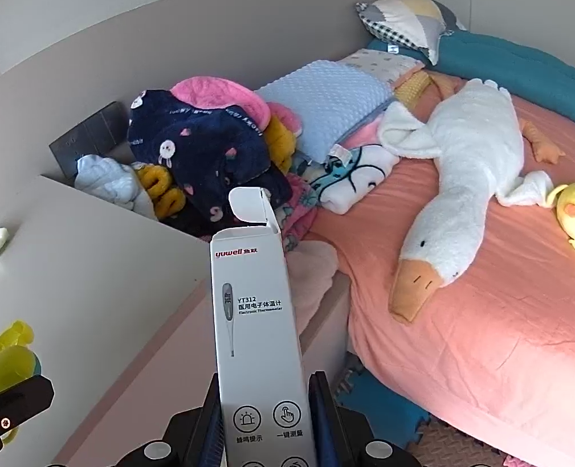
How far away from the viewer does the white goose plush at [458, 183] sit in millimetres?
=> 663
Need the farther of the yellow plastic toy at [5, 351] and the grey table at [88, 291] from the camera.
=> grey table
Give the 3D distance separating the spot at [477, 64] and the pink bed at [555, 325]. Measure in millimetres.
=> 1255
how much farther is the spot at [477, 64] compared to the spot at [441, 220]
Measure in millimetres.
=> 689
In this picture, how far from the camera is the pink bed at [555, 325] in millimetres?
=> 509
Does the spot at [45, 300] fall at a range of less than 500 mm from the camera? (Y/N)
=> Y
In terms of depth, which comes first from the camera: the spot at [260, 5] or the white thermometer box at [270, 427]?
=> white thermometer box at [270, 427]
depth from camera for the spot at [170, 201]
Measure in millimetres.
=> 551
